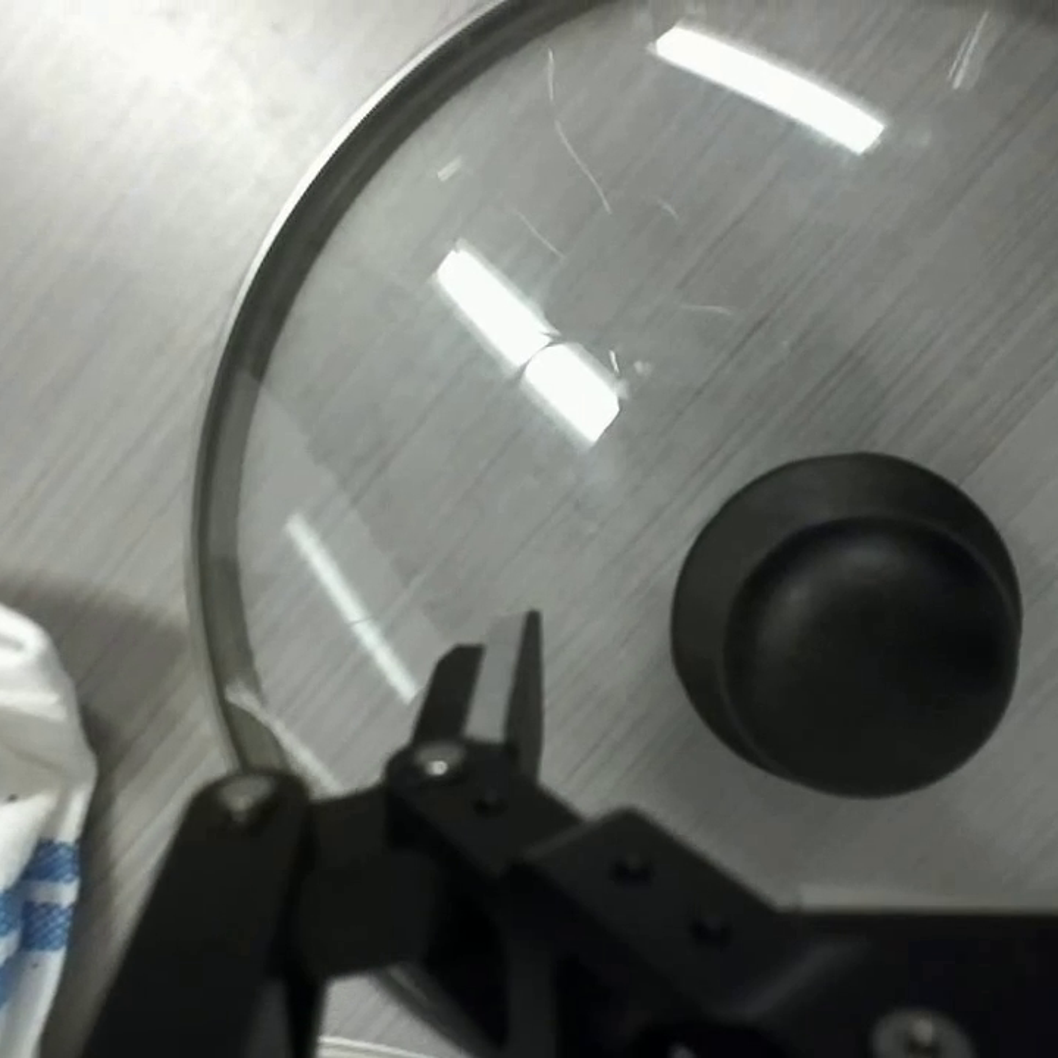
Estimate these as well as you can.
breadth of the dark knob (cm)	5.5
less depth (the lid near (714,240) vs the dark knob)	dark knob
